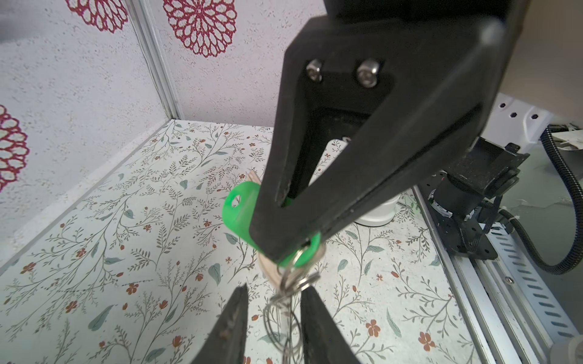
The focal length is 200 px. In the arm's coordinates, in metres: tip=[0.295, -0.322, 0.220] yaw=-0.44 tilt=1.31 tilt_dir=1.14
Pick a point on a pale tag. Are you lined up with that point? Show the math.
Pale tag: pixel (267, 267)
Going straight down, the gripper lands at: (272, 297)
Offset right in the picture ≈ 0.000 m
Offset up in the picture ≈ -0.002 m
Picture right, in the arm's axes = (cos(yaw), sin(yaw)) = (cos(-0.44), sin(-0.44)) = (0.905, -0.426)
Picture up, in the arm's axes = (-sin(yaw), cos(yaw)) = (0.426, 0.905)
Move = offset right * picture right + offset up * picture up = 0.000 * (0.905, -0.426) + (-0.002) * (0.426, 0.905) = (-0.001, -0.002) m
Goal = tip + move = (0.295, -0.322) + (-0.001, -0.002) = (0.294, -0.324) m
Length of the move = sqrt((-0.001)^2 + (-0.002)^2) = 0.002 m
Lined up (within 0.02 m)? 0.002 < 0.02, so yes
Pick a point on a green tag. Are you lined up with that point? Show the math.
Green tag: pixel (240, 205)
Going straight down, the gripper lands at: (272, 297)
Offset right in the picture ≈ -0.012 m
Offset up in the picture ≈ 0.023 m
Picture right, in the arm's axes = (cos(yaw), sin(yaw)) = (cos(-0.44), sin(-0.44)) = (0.905, -0.426)
Picture up, in the arm's axes = (-sin(yaw), cos(yaw)) = (0.426, 0.905)
Move = offset right * picture right + offset up * picture up = -0.012 * (0.905, -0.426) + 0.023 * (0.426, 0.905) = (-0.001, 0.026) m
Goal = tip + move = (0.295, -0.322) + (-0.001, 0.026) = (0.294, -0.296) m
Length of the move = sqrt((-0.001)^2 + 0.026^2) = 0.026 m
Lined up (within 0.02 m)? 0.026 >= 0.02, so no
